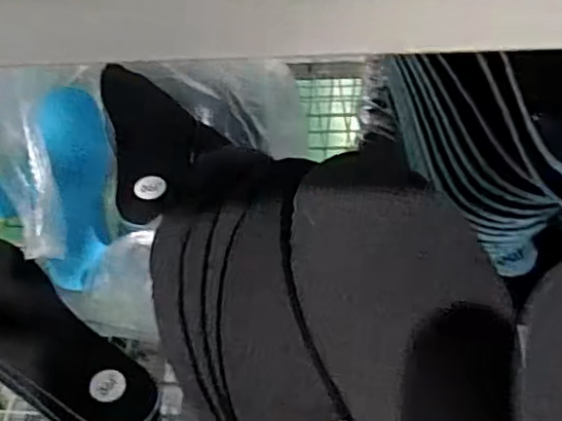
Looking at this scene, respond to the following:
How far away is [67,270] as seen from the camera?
537mm

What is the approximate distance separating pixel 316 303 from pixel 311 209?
0.038 metres

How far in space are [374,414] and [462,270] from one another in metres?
0.066

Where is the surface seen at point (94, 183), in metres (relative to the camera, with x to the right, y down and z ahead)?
(-0.186, -0.027, 0.610)

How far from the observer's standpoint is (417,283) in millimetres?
266

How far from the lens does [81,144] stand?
633mm

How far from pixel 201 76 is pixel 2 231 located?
0.993 feet

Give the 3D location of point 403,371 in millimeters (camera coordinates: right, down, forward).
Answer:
(47, 63, 262)

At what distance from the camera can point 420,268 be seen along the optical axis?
26.6 cm

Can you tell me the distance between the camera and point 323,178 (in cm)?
27.0

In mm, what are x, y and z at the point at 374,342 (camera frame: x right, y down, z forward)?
(36, 53, 264)

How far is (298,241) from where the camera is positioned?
26.5cm

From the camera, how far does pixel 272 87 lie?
46.7 cm

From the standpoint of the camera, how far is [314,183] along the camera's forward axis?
0.884 ft

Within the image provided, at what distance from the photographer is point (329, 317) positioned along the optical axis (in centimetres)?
26.4
